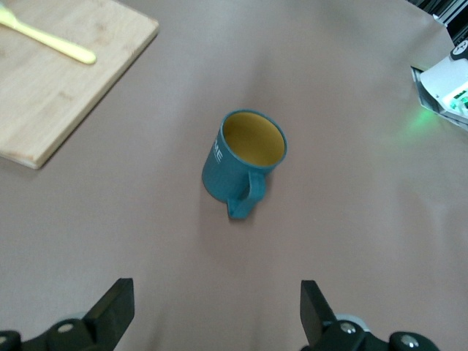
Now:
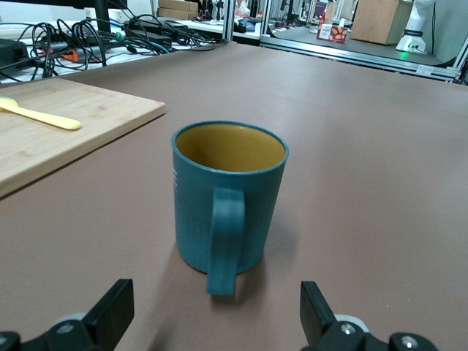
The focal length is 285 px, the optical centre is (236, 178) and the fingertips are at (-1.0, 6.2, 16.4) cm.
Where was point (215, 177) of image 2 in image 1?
[250, 167]
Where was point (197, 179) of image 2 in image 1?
[237, 166]
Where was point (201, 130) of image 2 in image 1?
[236, 116]
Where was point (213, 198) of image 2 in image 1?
[248, 179]
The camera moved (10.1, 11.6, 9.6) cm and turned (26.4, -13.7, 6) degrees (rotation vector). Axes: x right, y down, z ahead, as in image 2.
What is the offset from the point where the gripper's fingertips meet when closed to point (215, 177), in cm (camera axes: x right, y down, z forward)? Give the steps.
Match in image 1: (250, 167)
Lens distortion: small
With the camera's turn undone = (250, 167) rotated by (-26.4, 13.7, -6) degrees = (333, 303)
Parallax in y = 303 - 177 = 126 px
Pixels from centre = 303 - 178 = 125 px
Depth = (focal length · move down - pixels from centre · move ahead) / parallax = (285 · 11.6 - 125 · 9.6) / 126 = (3306 - 1200) / 126 = 2106 / 126 = 16.7 cm
Right of the camera = (x - centre x) · depth / focal length = (215 - 236) · 16.7 / 285 = -1.2 cm
Down from the camera = (y - centre y) · depth / focal length = (177 - 178) · 16.7 / 285 = -0.1 cm
From the fingertips = (right, down, depth) - fingertips = (-1.2, -0.1, 16.7) - (-1.0, 6.2, 16.4) = (-0.2, -6.3, 0.3) cm
If I closed now, would that point be between the fingertips? no
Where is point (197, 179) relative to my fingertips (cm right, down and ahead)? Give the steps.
Match in image 1: (237, 166)
Lens distortion: small
With the camera's turn undone = (237, 166) rotated by (-26.4, 13.7, -6) degrees = (317, 303)
Parallax in y = 303 - 179 = 124 px
Pixels from centre = 303 - 178 = 125 px
Depth = (focal length · move down - pixels from centre · move ahead) / parallax = (285 · 11.6 - 125 · 9.6) / 124 = (3306 - 1200) / 124 = 2106 / 124 = 17.0 cm
Right of the camera = (x - centre x) · depth / focal length = (197 - 236) · 17.0 / 285 = -2.3 cm
Down from the camera = (y - centre y) · depth / focal length = (179 - 178) · 17.0 / 285 = 0.1 cm
From the fingertips = (right, down, depth) - fingertips = (-2.3, 0.1, 17.0) - (-1.0, 6.2, 16.4) = (-1.3, -6.1, 0.6) cm
If I closed now, would that point be between the fingertips? no
